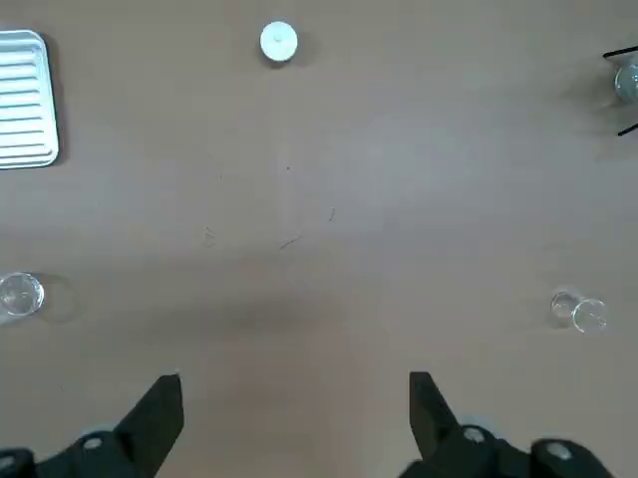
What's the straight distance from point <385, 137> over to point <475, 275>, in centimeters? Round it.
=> ~25cm
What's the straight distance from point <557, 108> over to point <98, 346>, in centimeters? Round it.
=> ~81cm
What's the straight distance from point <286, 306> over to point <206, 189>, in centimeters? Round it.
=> ~22cm
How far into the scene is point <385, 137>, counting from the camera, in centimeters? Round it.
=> ~58cm
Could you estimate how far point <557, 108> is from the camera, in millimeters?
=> ~571mm
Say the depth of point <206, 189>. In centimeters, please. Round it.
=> ~59cm
